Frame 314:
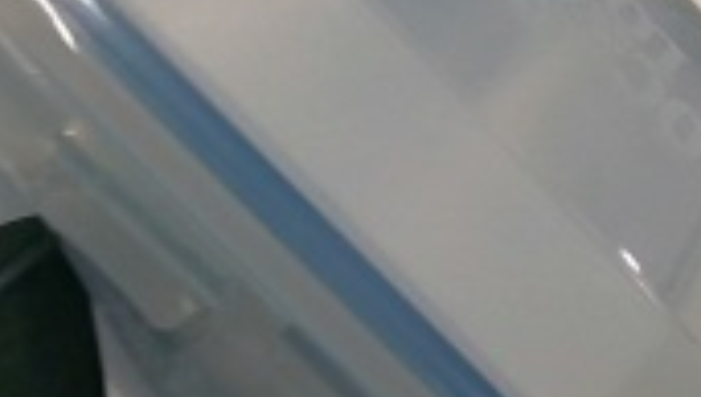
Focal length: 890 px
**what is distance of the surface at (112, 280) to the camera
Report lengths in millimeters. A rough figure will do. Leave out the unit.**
93

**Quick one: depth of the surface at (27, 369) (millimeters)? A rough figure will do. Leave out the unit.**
85

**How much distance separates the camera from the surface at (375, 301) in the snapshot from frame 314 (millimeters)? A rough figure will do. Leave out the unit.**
79

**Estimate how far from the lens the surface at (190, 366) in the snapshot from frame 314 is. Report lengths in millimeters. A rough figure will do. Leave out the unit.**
93

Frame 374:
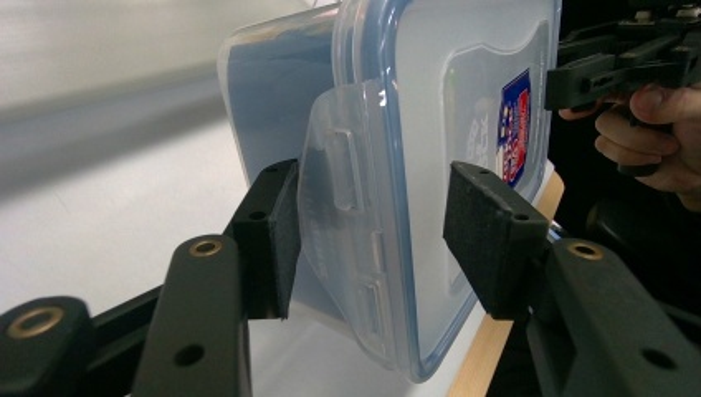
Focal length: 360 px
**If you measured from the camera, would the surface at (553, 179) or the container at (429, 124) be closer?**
container at (429, 124)

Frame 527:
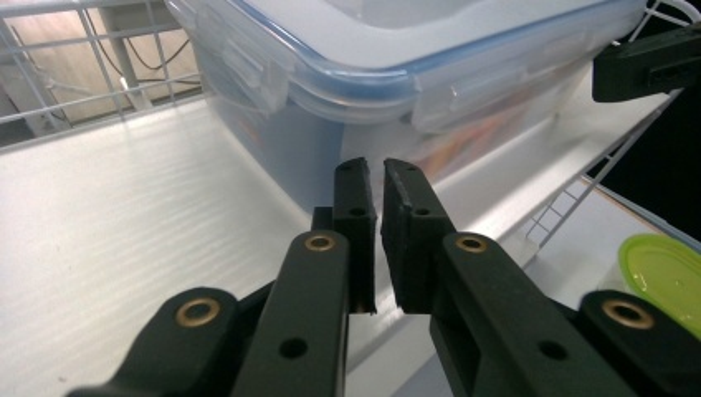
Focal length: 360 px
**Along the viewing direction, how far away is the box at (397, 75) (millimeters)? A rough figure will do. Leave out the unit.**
105

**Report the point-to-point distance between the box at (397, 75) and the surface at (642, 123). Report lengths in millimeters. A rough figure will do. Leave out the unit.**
205

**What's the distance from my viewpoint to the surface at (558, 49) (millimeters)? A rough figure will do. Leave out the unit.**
147

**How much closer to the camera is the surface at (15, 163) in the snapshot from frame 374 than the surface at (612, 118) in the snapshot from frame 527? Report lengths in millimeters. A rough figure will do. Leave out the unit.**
42

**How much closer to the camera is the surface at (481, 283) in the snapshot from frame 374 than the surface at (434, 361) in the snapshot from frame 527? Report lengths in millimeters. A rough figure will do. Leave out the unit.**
217

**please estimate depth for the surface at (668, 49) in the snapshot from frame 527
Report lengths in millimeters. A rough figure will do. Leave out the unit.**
173

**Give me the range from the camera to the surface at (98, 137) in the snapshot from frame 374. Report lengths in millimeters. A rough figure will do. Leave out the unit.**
203

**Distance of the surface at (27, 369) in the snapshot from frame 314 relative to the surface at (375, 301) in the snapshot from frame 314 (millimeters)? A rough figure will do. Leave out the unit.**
34

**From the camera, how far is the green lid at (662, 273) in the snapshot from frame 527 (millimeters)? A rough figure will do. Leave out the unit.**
320

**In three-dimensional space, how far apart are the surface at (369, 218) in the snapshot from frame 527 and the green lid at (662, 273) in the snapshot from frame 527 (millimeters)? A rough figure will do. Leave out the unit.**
370

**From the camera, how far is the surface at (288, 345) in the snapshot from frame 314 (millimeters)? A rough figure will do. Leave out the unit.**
81

